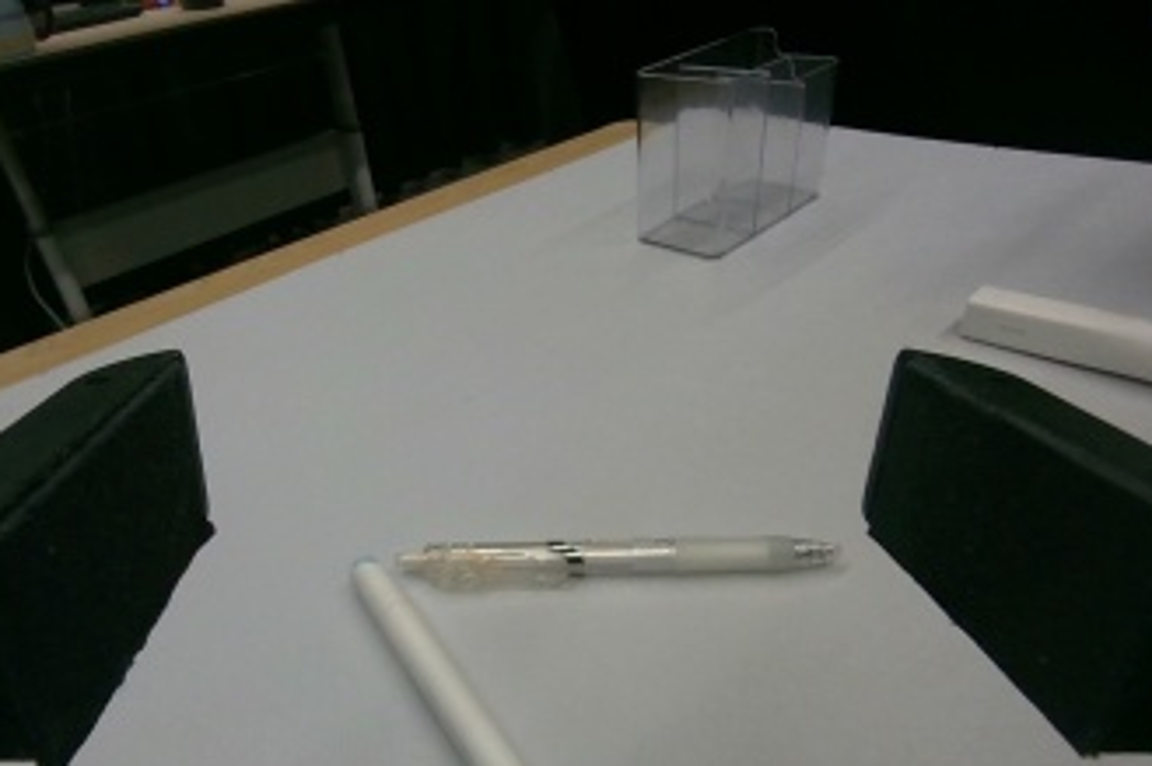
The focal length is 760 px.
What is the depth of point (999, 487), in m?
0.078
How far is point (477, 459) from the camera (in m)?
0.325
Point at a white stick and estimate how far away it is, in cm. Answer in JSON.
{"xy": [460, 711], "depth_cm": 21.5}
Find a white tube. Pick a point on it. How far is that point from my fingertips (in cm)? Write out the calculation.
Where the fingertips would meet: at (551, 434), depth ≈ 11.2 cm
White tube: at (1087, 334), depth ≈ 31.4 cm
Ahead = object depth - fingertip depth = 31.4 - 11.2 = 20.2 cm
Right of the fingertips ≈ 24.1 cm
Down from the fingertips ≈ -3.8 cm
Distance = √(ahead² + right² + down²) = √(20.2² + 24.1² + (-3.8)²) = 31.7 cm
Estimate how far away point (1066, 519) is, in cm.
7.1
